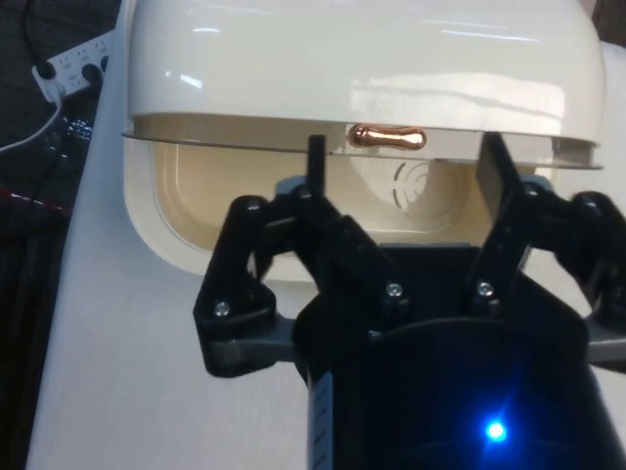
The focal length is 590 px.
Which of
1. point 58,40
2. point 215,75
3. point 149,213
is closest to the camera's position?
point 215,75

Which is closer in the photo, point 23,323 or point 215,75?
point 215,75

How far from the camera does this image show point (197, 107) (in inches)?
13.19

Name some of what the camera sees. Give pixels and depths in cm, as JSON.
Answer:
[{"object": "white power strip", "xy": [73, 61], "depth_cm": 135.4}, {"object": "small copper handle", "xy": [388, 135], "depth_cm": 36.7}]

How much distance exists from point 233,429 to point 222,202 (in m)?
0.252

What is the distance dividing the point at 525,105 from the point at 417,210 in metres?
0.274

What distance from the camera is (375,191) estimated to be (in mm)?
616

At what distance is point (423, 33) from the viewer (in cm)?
34.5

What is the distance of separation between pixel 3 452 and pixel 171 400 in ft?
3.244

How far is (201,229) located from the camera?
59.1 centimetres

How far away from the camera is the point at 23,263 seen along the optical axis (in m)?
1.348

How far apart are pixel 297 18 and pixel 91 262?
0.399 m

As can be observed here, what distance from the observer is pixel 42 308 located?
1364mm

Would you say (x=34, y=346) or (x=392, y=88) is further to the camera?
(x=34, y=346)

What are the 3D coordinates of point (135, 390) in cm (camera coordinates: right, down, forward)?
(-19.5, 15.7, 65.0)

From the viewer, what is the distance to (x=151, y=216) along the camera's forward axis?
471 mm

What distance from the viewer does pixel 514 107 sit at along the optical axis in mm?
349

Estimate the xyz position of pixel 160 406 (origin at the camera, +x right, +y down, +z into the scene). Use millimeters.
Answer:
(-168, 176, 654)
